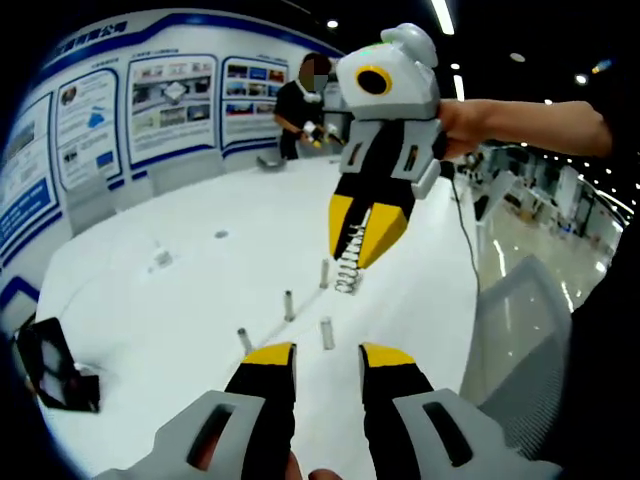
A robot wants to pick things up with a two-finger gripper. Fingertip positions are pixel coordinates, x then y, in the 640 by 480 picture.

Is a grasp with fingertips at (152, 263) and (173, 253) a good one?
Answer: Yes

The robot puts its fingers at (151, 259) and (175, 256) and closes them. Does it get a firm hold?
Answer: Yes

